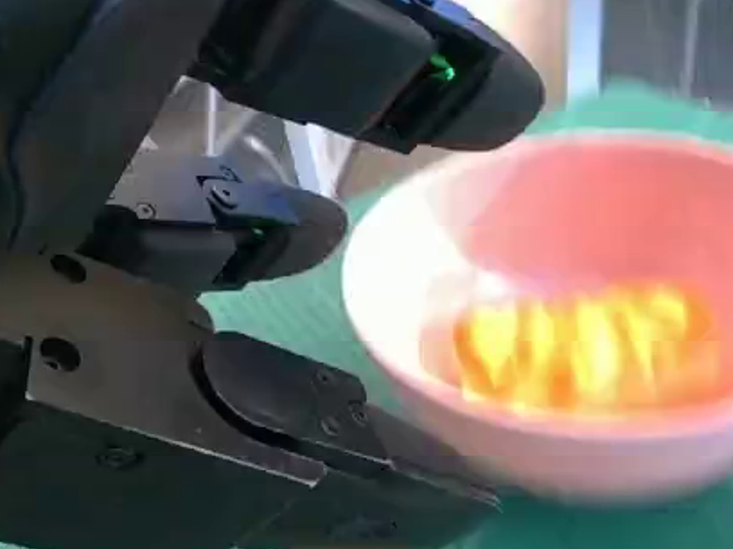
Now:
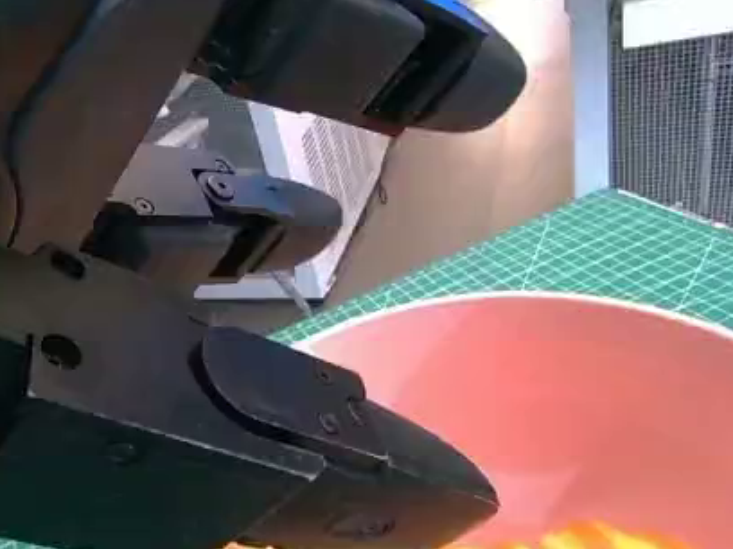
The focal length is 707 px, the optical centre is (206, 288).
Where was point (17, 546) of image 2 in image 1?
hidden
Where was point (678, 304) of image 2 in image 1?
hidden
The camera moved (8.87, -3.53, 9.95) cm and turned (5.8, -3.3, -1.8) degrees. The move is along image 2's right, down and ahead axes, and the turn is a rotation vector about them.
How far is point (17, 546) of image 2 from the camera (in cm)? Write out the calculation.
Match in image 1: hidden, so can't triangulate
Depth ≈ 35.9 cm
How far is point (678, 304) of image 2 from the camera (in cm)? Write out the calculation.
Match in image 1: hidden, so can't triangulate
Depth ≈ 36.7 cm
